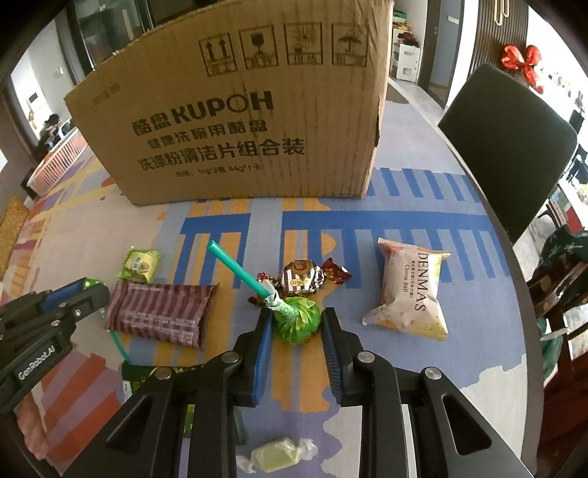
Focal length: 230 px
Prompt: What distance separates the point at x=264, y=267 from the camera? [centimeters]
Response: The camera is 15.0 cm from the point at x=264, y=267.

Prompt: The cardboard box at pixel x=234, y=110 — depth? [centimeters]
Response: Maybe 10.6 cm.

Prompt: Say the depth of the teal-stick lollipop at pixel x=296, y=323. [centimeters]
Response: It's 11.0 cm away.

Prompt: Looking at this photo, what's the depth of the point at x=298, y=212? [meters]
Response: 0.170 m.

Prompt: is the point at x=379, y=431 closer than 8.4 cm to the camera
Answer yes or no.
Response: Yes.

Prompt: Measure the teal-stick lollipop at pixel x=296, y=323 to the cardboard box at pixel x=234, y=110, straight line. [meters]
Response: ~0.121 m

